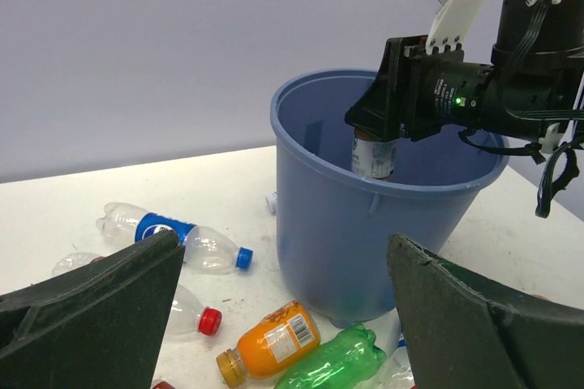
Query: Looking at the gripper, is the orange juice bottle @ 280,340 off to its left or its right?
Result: I'm going with left.
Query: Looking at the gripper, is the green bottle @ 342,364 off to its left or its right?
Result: I'm going with right.
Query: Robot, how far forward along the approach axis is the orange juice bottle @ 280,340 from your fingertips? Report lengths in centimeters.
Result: Something like 4.5 cm.
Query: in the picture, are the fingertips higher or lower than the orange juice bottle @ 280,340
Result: The fingertips are higher in the picture.
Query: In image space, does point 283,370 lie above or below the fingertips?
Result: In the 2D image, point 283,370 is below the fingertips.
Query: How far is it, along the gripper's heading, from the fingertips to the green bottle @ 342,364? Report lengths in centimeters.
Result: Approx. 2.3 cm.
